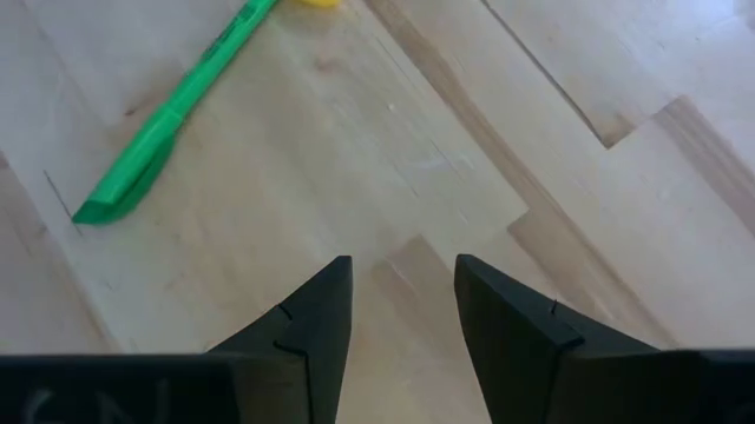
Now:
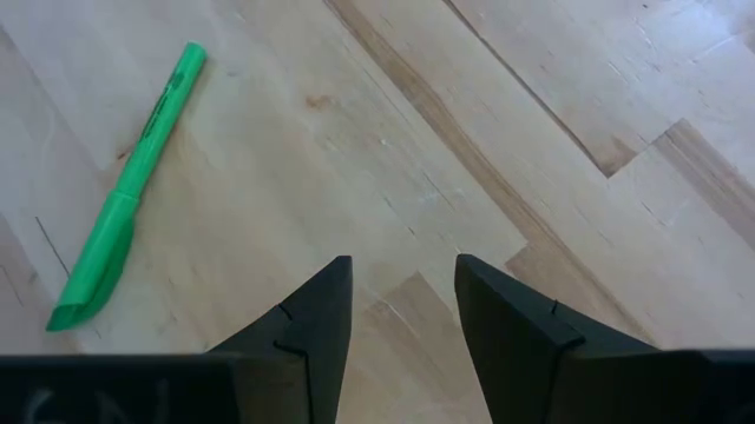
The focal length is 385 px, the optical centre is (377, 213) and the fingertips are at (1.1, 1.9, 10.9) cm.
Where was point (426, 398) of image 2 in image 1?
[428, 355]
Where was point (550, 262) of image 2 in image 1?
[550, 228]
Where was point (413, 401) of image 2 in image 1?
[416, 358]
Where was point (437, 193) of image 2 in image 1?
[442, 159]
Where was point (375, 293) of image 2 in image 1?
[379, 252]
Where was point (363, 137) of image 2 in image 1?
[371, 101]
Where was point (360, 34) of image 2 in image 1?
[371, 1]
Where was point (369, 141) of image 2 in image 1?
[377, 106]
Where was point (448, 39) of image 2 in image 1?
[458, 8]
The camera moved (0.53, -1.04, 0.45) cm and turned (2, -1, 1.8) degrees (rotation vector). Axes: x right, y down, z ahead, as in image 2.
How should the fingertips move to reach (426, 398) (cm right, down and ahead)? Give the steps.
Same point in image 1: (428, 355)
Lens distortion: small
With the camera's turn undone = (428, 355) rotated by (-2, 1, -1.8) degrees = (440, 369)
Disparity in y = 369 - 398 = -29 px
Pixels from centre = 369 - 213 = 156 px
Depth = (focal length * move down - pixels from centre * move ahead) / disparity = (385 * (-1.04) - 156 * 0.45) / (-29) = (-400.4 - 70.2) / (-29) = -470.6 / (-29) = 16.2 cm
Right of the camera = (x - centre x) * depth / focal length = (426 - 377) * 16.2 / 385 = 2.1 cm
Down from the camera = (y - centre y) * depth / focal length = (398 - 213) * 16.2 / 385 = 7.8 cm
Offset = (right, down, depth) - fingertips = (2.1, 7.8, 16.2) - (1.1, 1.9, 10.9) = (1.0, 5.9, 5.3) cm
Between the fingers? no
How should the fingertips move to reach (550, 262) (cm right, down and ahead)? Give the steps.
Same point in image 1: (550, 228)
Lens distortion: small
With the camera's turn undone = (550, 228) rotated by (-2, 1, -1.8) degrees = (559, 236)
Disparity in y = 236 - 262 = -26 px
Pixels from centre = 236 - 213 = 23 px
Depth = (focal length * move down - pixels from centre * move ahead) / disparity = (385 * (-1.04) - 23 * 0.45) / (-26) = (-400.4 - 10.35) / (-26) = -410.75 / (-26) = 15.8 cm
Right of the camera = (x - centre x) * depth / focal length = (550 - 377) * 15.8 / 385 = 7.1 cm
Down from the camera = (y - centre y) * depth / focal length = (262 - 213) * 15.8 / 385 = 2.0 cm
Offset = (right, down, depth) - fingertips = (7.1, 2.0, 15.8) - (1.1, 1.9, 10.9) = (6.0, 0.1, 4.9) cm
Between the fingers? no
